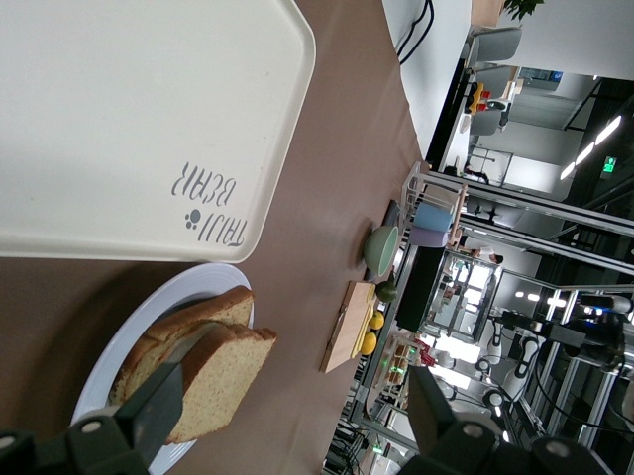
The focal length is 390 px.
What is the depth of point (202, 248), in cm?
37.5
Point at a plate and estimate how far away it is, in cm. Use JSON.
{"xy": [205, 281], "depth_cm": 34.7}
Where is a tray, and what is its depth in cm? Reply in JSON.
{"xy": [151, 113], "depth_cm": 27.3}
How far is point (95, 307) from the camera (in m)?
0.284
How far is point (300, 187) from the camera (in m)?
0.533
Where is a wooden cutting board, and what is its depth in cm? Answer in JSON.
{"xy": [360, 299], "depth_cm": 102.1}
